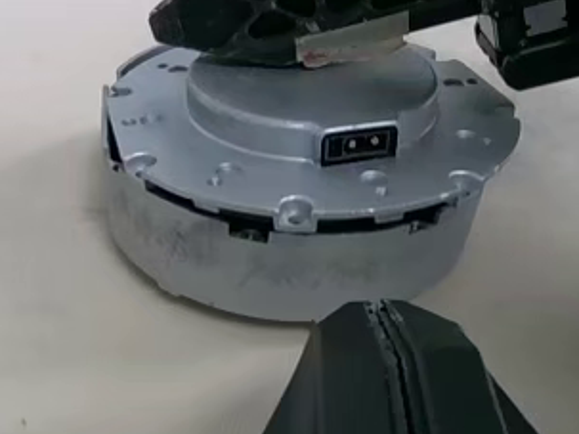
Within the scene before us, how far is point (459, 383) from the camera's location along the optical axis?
69 millimetres

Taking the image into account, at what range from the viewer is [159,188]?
0.14m

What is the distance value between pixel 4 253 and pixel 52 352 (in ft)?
0.10

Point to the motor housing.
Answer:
(255,245)

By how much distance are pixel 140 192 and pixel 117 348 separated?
0.03 metres

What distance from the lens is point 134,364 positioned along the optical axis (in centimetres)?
14.7

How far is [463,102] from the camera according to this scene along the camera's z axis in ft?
0.55

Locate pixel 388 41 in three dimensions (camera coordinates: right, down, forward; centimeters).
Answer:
(2.0, -3.5, 15.2)

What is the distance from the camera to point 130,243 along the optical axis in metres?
0.16

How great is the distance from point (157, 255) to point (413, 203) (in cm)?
5.2

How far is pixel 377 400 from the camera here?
2.69 inches

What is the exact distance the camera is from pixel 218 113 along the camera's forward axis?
0.15 metres

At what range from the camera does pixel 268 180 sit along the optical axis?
0.475 feet

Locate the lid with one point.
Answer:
(306, 130)

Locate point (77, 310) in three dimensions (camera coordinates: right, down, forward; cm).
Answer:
(-4.4, 1.9, 15.6)

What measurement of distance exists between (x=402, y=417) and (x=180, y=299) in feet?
0.33

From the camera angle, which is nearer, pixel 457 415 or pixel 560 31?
pixel 457 415
